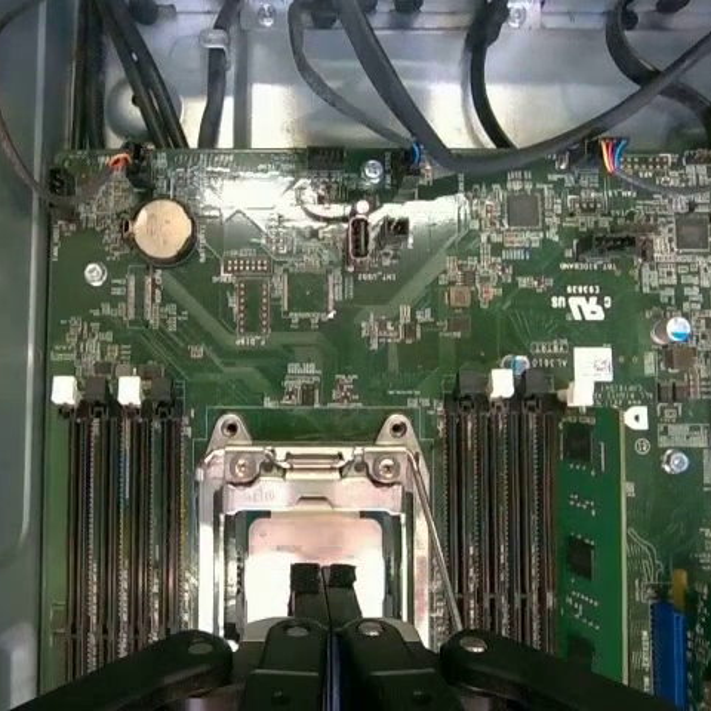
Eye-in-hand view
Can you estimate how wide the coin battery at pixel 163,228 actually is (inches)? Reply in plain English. The width across the coin battery at pixel 163,228 works out to 0.9 in.
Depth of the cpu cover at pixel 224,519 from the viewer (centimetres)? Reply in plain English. The z-distance from the camera to the cpu cover at pixel 224,519 is 19.0 cm.
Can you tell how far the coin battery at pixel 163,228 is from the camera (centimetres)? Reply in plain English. From the lens, the coin battery at pixel 163,228 is about 19.5 cm away.
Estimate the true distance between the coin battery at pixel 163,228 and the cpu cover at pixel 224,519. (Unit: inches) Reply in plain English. Straight-line distance, the coin battery at pixel 163,228 to the cpu cover at pixel 224,519: 3.8 in.
